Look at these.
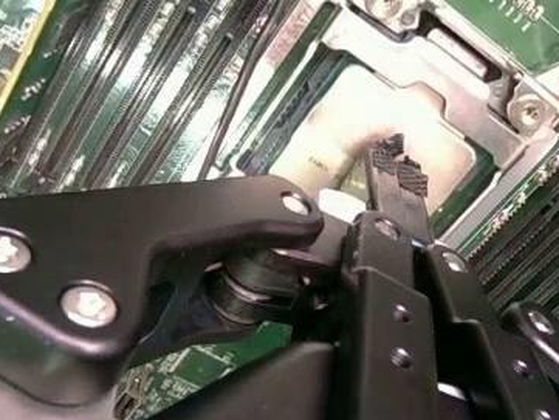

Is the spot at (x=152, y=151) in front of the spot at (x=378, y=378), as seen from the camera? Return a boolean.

false

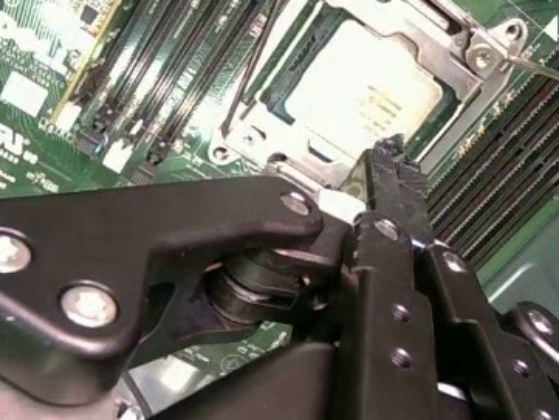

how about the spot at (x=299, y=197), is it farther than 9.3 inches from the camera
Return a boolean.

false

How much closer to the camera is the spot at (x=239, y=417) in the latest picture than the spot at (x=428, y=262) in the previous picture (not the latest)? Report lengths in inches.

2.0

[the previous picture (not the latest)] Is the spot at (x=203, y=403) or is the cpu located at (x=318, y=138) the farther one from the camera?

cpu located at (x=318, y=138)

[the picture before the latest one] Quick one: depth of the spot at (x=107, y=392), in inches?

3.0

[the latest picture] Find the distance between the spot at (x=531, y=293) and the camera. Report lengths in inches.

8.7

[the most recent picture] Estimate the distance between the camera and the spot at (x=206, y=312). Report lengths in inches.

4.4

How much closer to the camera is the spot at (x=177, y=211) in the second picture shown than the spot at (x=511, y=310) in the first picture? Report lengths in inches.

0.8

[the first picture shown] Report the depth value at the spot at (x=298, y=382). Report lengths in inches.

3.3

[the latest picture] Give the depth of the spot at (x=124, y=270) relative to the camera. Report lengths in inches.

3.2

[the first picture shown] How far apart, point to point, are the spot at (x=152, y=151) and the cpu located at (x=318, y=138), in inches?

1.7

